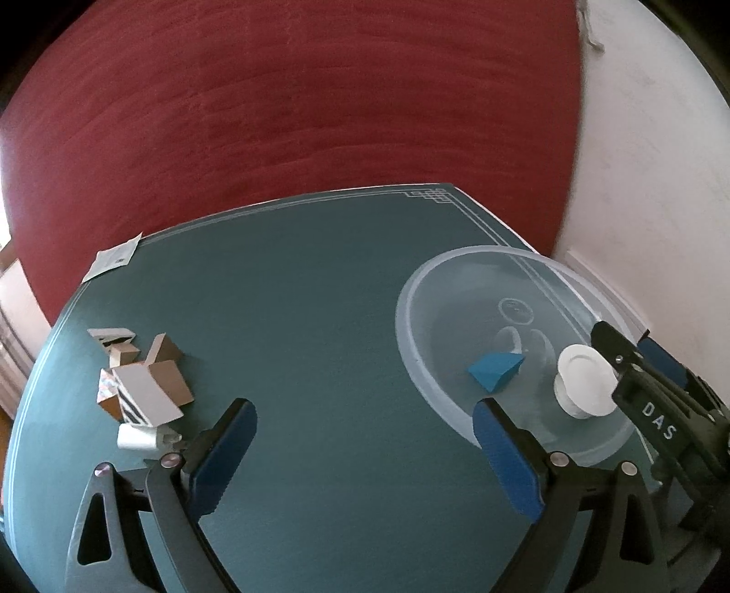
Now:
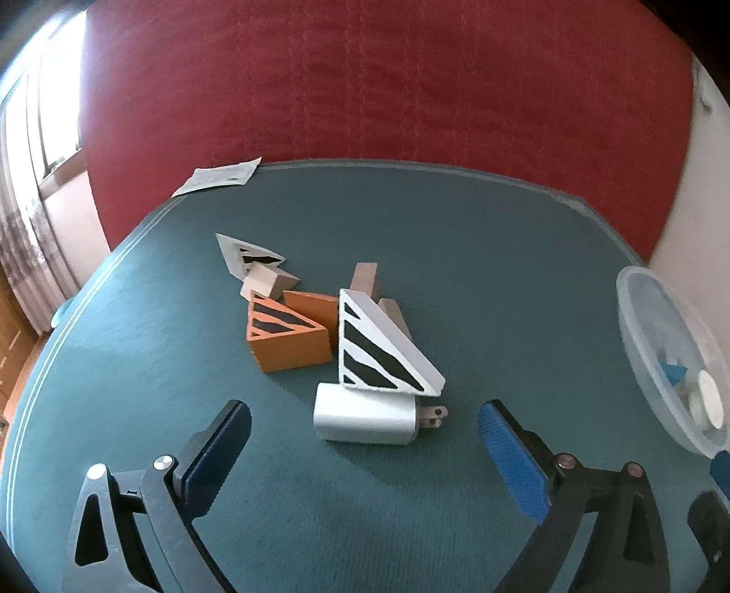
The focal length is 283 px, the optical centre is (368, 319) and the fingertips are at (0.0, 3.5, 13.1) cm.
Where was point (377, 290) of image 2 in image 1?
[166, 354]
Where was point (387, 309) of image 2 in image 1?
[152, 370]
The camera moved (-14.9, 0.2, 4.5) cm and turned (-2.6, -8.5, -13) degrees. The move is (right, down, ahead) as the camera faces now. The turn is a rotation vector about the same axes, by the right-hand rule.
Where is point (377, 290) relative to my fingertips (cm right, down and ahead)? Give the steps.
In image 1: (166, 354)
Lens distortion: too large to triangulate
Depth ~ 17.1 cm
Right of the camera = (x - centre x) * depth / focal length = (377 - 368) * 17.1 / 283 = 0.5 cm
Down from the camera = (y - centre y) * depth / focal length = (290 - 319) * 17.1 / 283 = -1.8 cm
Offset = (right, down, depth) - fingertips = (0.5, -1.8, 17.1) - (0.0, 3.5, 13.1) = (0.5, -5.3, 4.0) cm
Between the fingers? no
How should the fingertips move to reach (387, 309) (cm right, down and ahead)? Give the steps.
In image 1: (152, 370)
Lens distortion: too large to triangulate
Depth ~ 14.9 cm
Right of the camera = (x - centre x) * depth / focal length = (387 - 368) * 14.9 / 283 = 1.0 cm
Down from the camera = (y - centre y) * depth / focal length = (309 - 319) * 14.9 / 283 = -0.5 cm
Offset = (right, down, depth) - fingertips = (1.0, -0.5, 14.9) - (0.0, 3.5, 13.1) = (1.0, -4.0, 1.8) cm
Between the fingers? no
